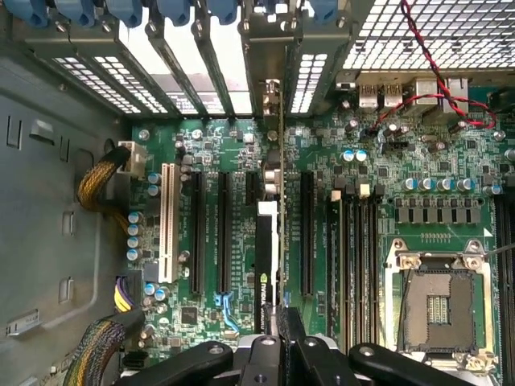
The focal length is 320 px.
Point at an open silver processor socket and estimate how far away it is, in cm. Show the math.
Pixel: (438, 297)
Edges: (385, 306), (492, 306)
Size in pixels = 492 - 385 = 107 px
Physical size ≈ 7.8 cm
Distance from the camera = focal length · physical size / size in pixels = 320 · 7.8 / 107 = 23.3 cm
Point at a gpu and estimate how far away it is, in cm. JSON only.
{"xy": [268, 266], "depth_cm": 17.0}
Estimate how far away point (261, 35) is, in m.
0.14
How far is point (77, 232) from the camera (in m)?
0.19
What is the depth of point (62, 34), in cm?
13.8
